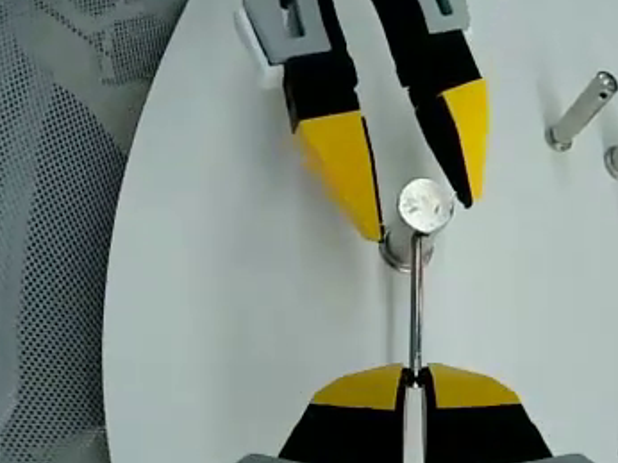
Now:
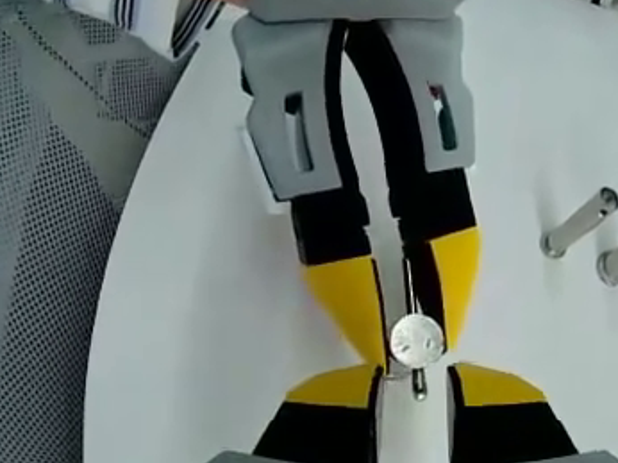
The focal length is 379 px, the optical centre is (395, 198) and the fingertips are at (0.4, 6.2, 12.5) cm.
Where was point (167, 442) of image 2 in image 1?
[189, 388]
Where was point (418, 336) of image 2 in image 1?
[428, 202]
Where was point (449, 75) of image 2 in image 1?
out of view
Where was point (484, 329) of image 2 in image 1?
[497, 220]
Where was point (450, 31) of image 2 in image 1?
out of view
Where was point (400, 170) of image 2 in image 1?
[404, 40]
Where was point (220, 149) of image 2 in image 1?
[223, 71]
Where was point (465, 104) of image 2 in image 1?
out of view
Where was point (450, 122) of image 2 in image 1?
out of view
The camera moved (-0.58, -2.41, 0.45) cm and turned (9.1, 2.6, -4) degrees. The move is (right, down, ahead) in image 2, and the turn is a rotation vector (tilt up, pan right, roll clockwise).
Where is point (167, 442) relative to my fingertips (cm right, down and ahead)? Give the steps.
Same point in image 1: (189, 388)
Lens distortion: too large to triangulate
Depth ≈ 13.2 cm
Right of the camera ≈ -11.3 cm
Down from the camera ≈ 12.0 cm
Offset = (right, down, depth) − fingertips = (-11.3, 12.0, 13.2) − (0.4, 6.2, 12.5) = (-11.7, 5.8, 0.7) cm
Would the fingertips close on that exact spot? no
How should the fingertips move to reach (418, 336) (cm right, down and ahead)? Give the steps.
Same point in image 1: (428, 202)
Lens distortion: too large to triangulate
Depth ≈ 12.0 cm
Right of the camera ≈ 0.8 cm
Down from the camera ≈ 4.6 cm
Offset = (right, down, depth) − fingertips = (0.8, 4.6, 12.0) − (0.4, 6.2, 12.5) = (0.4, -1.6, -0.5) cm
Would the fingertips close on that exact spot? maybe
